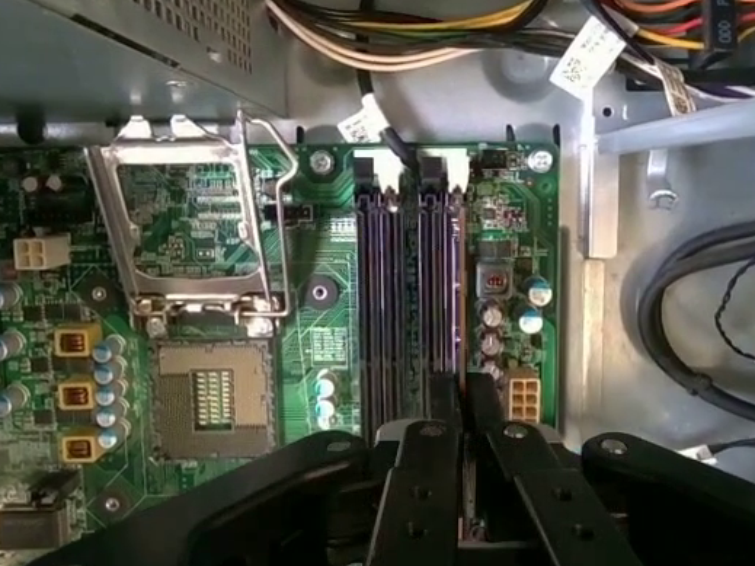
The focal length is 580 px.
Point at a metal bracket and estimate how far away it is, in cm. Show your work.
Pixel: (243, 296)
Edge pixels: (106, 224), (284, 224)
Size in pixels = 284 - 106 = 178 px
Actual size ≈ 5.3 cm
Depth = focal length * actual size / size in pixels = 580 * 5.3 / 178 = 17.3 cm
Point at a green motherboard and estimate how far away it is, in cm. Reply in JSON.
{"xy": [92, 416], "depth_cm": 19.4}
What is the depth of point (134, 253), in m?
0.19
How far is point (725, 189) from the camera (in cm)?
20.4
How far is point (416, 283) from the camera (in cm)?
18.7
